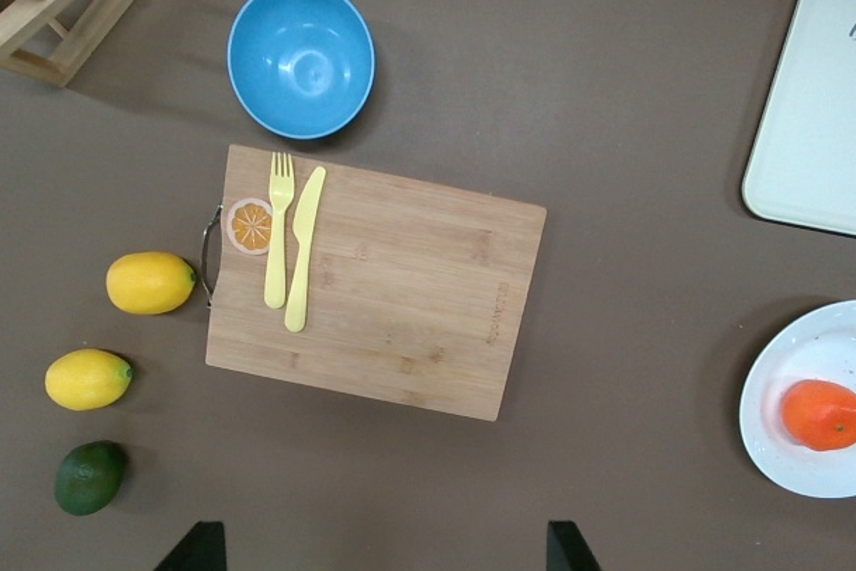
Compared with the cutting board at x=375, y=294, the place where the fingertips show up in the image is lower.
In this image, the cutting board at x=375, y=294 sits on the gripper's left.
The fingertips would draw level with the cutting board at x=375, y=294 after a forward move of 0.42 m.
